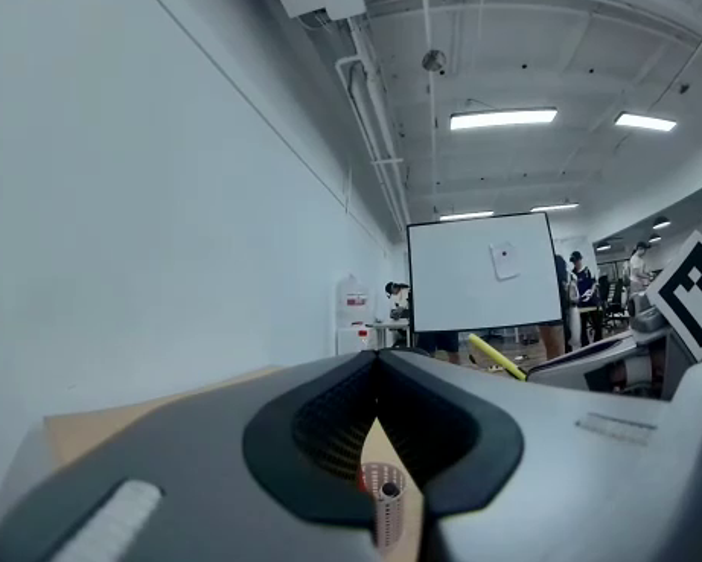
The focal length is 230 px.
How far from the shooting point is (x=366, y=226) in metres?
3.083

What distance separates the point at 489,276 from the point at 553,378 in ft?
5.218

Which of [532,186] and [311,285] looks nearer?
[311,285]

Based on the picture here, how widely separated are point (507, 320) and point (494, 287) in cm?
26.1

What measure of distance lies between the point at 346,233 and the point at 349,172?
2.572 feet

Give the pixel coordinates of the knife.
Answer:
(495, 355)

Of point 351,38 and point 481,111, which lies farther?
point 481,111

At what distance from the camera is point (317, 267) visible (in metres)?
1.719

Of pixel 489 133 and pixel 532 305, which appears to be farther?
pixel 489 133

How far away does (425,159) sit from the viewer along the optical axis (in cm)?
342.9

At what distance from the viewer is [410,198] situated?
457.2cm

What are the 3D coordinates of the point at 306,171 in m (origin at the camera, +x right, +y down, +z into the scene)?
(-0.340, -0.807, 1.573)

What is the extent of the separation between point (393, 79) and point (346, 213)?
5.399 ft

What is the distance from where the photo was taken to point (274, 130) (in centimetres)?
116.9

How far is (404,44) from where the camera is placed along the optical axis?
1491mm

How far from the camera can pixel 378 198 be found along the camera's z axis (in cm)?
387.5

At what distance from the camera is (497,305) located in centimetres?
146.7

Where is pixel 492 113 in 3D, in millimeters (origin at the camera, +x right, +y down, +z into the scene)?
(1298, -1512, 1533)
